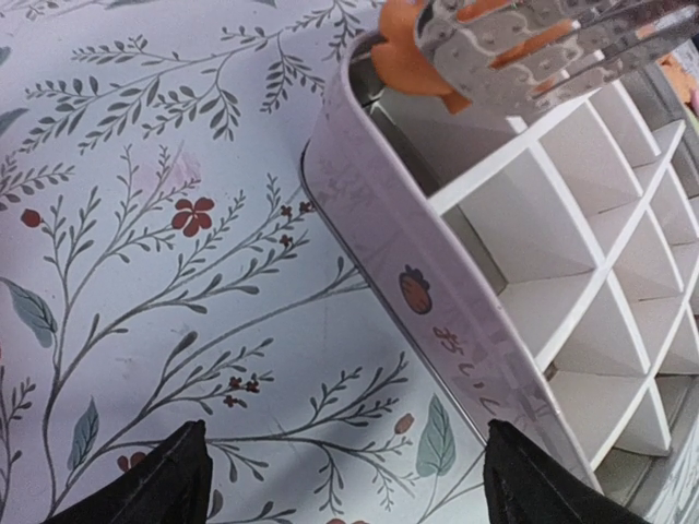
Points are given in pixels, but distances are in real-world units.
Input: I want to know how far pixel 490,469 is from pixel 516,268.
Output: It's about 6.5 centimetres.
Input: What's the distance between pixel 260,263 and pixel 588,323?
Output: roughly 11.1 centimetres
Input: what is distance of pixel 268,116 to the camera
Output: It's 12.9 centimetres away.
